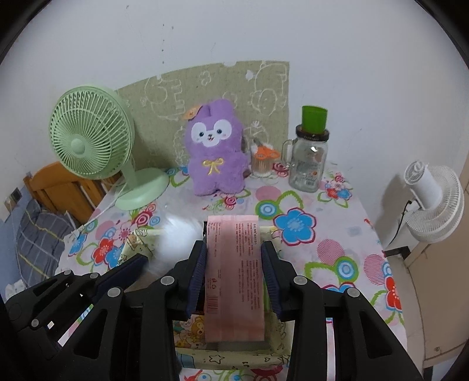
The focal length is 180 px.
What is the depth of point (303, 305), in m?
0.061
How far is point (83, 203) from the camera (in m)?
0.644
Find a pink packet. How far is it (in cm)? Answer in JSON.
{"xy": [233, 311], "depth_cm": 9.8}
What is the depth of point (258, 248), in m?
0.120
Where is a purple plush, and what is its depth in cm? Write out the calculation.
Position in the image: (214, 134)
Edges: (188, 151), (241, 145)
Size in the image = sqrt((241 - 188)**2 + (151 - 145)**2) = 53 px
Actual size ~ 11.9 cm
Distance = focal length * actual size / size in the image = 180 * 11.9 / 53 = 40.4 cm
